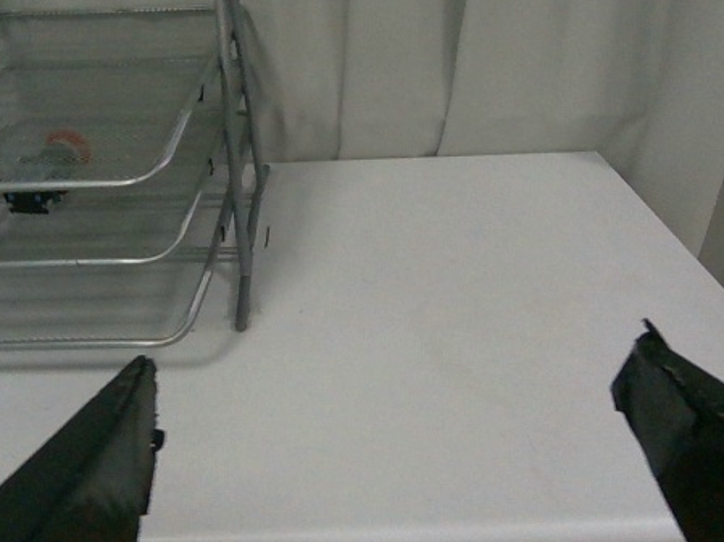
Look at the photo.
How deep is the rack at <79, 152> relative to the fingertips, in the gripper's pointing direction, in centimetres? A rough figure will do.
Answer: About 33 cm
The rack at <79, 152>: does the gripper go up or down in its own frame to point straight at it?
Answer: Down
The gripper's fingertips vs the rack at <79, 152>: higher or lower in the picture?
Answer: Lower
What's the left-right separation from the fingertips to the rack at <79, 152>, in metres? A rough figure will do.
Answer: Left 0.17 m
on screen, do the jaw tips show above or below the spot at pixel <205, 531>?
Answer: Above
